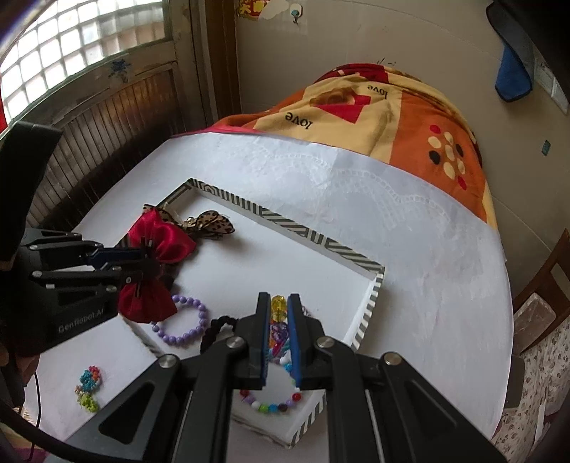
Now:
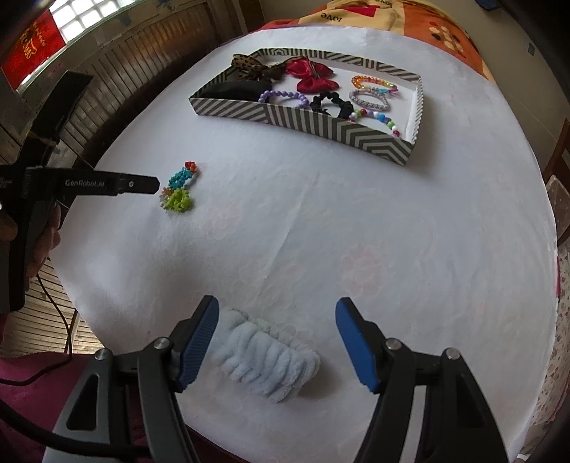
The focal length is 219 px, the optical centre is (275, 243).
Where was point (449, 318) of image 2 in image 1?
out of view
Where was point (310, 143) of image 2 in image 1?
hidden
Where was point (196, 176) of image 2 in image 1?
[99, 383]
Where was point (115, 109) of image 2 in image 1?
[57, 206]
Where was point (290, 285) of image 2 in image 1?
out of view
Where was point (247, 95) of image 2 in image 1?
hidden
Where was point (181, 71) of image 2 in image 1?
[130, 160]
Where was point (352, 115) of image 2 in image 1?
hidden
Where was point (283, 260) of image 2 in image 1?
out of view
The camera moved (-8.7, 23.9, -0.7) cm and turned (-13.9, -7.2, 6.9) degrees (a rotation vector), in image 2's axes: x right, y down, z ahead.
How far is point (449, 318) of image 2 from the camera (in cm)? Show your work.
Same point in image 1: out of view, so can't triangulate
Depth by eye ≈ 14.1 cm
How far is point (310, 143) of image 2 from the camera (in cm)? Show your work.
Same point in image 1: hidden, so can't triangulate
Depth by eye ≈ 23.3 cm
